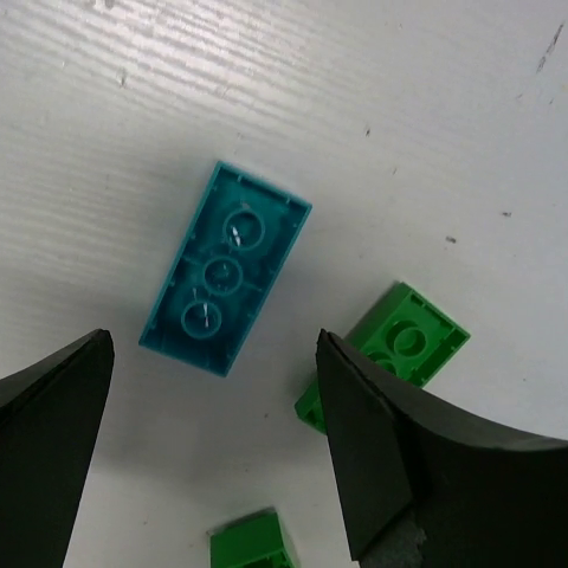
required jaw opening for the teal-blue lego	3.1 centimeters
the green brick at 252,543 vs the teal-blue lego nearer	The teal-blue lego
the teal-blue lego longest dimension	6.4 centimeters
